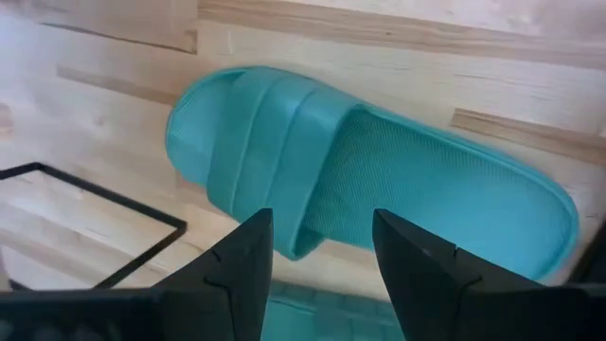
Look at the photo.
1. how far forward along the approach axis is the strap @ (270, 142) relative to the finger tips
Approximately 7.7cm
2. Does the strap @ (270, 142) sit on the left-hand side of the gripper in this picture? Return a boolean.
True
